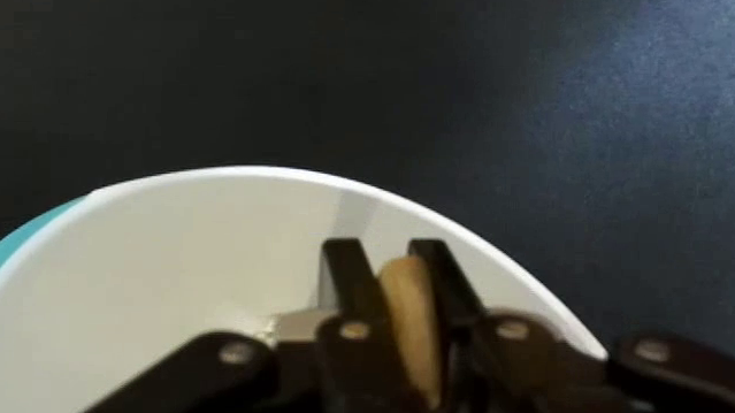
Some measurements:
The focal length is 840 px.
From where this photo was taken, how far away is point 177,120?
496 millimeters

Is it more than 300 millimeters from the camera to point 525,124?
yes

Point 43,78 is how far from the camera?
530 millimeters

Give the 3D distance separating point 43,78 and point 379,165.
237 millimeters

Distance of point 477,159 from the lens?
440 millimeters

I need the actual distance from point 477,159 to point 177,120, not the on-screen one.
179 millimeters

